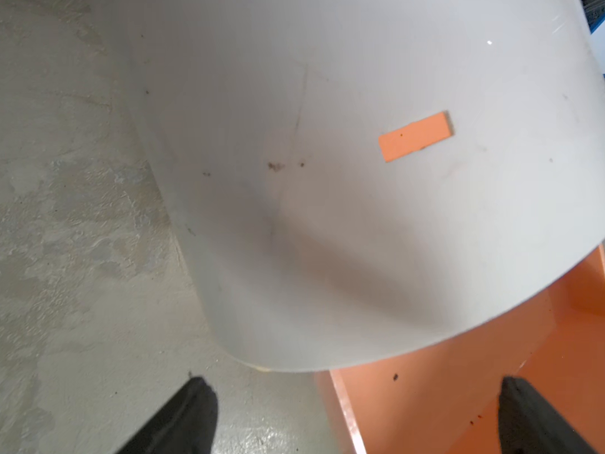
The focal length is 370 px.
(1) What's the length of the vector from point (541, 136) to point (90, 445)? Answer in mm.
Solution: 327 millimetres
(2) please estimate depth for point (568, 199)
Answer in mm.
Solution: 111 millimetres
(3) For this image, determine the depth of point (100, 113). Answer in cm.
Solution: 28.8 centimetres
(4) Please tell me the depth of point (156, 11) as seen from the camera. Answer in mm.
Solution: 121 millimetres
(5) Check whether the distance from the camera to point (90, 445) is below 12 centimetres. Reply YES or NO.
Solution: NO
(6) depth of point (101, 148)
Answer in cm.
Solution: 28.9 centimetres
